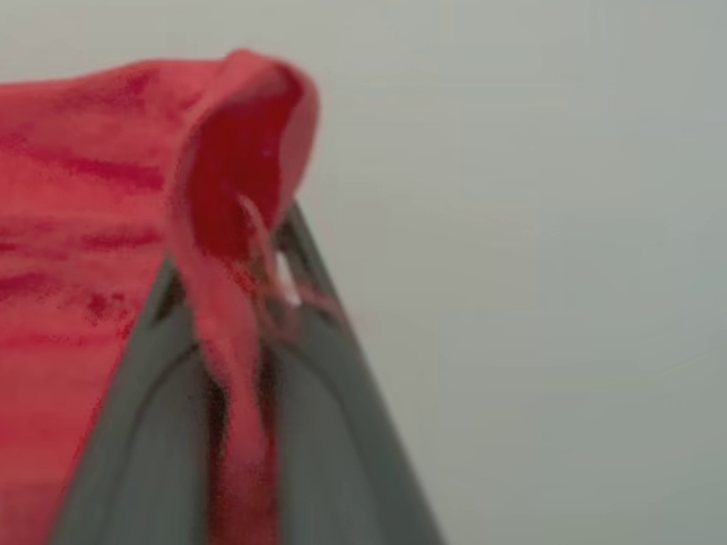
Quick one: depth of the point at (443,238)?
0.367 m, roughly.
Quick one: depth of the point at (669,30)?
0.340 m, roughly.
Quick one: depth of the point at (642,202)?
0.360 m, roughly.
Quick one: depth of the point at (707,441)?
0.420 m, roughly.
Quick one: depth of the point at (615,323)?
0.389 m, roughly.
Quick one: depth of the point at (497,522)?
0.444 m, roughly.
